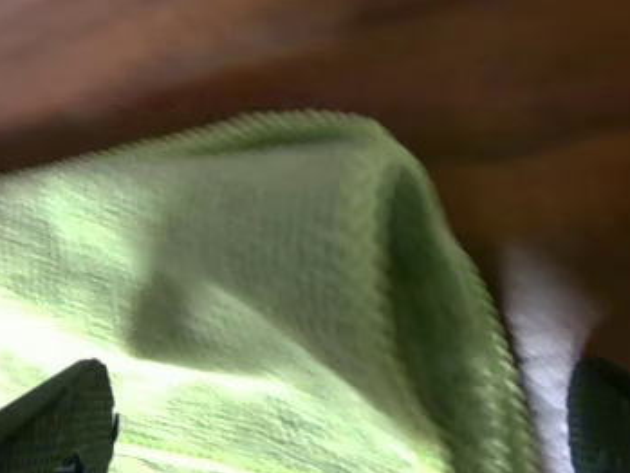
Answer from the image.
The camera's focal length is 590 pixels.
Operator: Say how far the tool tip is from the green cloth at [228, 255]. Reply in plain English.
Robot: Distance from the fingertips to the green cloth at [228, 255]: 1.2 inches.
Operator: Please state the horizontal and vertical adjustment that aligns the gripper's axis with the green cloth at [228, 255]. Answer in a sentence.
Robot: You'd move 0.6 inches to the left and 1.0 inches up.
